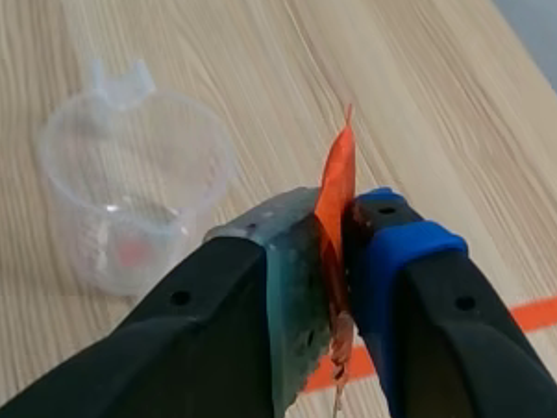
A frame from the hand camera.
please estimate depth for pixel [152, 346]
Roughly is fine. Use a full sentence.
Pixel [152, 346] has a depth from the camera of 3 inches.

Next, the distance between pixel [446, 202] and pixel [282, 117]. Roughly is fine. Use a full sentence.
In the real scene, pixel [446, 202] and pixel [282, 117] are separated by 5 inches, point to point.

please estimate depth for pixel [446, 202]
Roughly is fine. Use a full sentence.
The z-distance from the camera to pixel [446, 202] is 20 inches.

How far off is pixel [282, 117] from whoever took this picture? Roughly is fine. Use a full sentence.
Seen from the camera, pixel [282, 117] lies at a depth of 21 inches.

